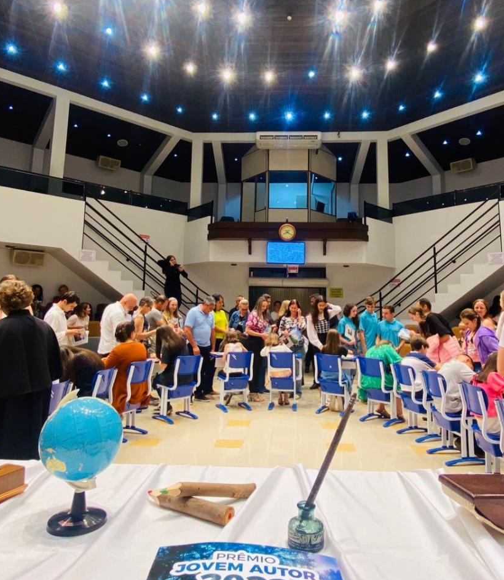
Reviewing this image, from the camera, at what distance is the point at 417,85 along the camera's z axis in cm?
976

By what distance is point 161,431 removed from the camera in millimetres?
4259

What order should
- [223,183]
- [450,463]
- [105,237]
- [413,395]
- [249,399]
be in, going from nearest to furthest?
1. [450,463]
2. [413,395]
3. [249,399]
4. [105,237]
5. [223,183]

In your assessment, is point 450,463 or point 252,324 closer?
point 450,463

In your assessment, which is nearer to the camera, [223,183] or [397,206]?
[397,206]

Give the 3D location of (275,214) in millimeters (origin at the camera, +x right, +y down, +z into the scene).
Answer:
(762, -2259, 12357)

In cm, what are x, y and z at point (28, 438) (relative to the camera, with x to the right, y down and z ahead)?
(-129, 87, 226)

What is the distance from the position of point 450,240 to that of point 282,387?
286 inches

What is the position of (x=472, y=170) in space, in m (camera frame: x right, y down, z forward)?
(7.24, -3.84, 12.94)

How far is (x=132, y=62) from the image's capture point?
9.45 m

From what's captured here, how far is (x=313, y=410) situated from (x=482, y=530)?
15.5 feet

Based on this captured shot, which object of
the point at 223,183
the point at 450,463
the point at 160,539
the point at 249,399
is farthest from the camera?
the point at 223,183

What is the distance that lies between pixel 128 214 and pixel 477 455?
9.81 meters

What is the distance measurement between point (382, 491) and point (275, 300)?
11923mm

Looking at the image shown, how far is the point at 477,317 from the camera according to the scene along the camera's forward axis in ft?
17.4

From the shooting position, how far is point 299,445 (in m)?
3.73

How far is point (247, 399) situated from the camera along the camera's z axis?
5679mm

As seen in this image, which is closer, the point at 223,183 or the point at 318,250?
the point at 318,250

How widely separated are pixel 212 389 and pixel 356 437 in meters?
3.02

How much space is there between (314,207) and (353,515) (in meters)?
12.0

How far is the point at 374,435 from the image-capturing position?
4.17 m

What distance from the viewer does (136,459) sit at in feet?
10.9

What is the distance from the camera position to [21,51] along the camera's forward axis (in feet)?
29.9
